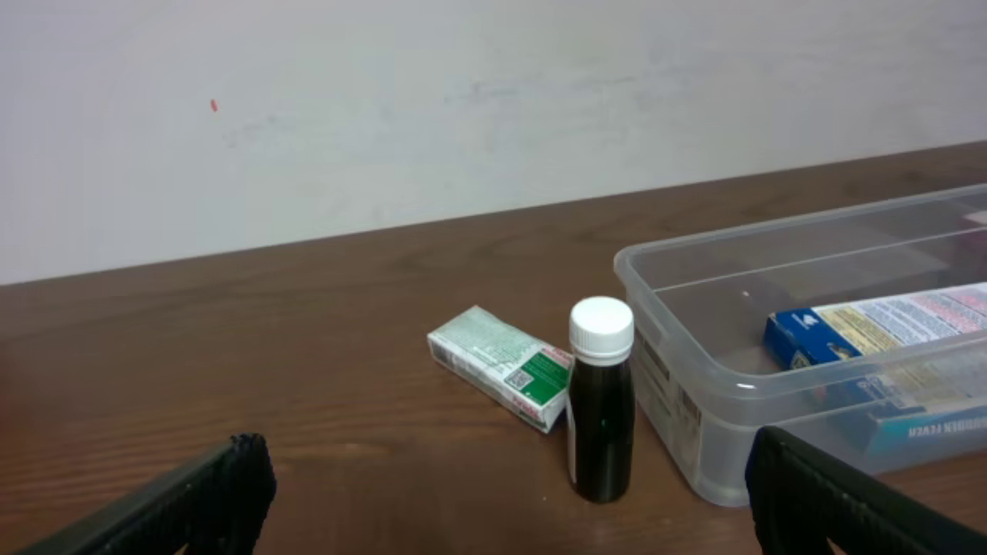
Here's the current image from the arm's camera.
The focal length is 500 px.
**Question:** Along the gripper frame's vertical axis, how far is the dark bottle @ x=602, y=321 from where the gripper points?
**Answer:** Down: 4.5 centimeters

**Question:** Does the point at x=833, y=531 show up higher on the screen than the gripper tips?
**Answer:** No

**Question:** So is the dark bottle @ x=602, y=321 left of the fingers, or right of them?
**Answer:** Right

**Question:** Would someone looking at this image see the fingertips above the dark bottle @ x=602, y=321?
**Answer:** No

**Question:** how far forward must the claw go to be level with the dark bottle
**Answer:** 12.5 centimeters

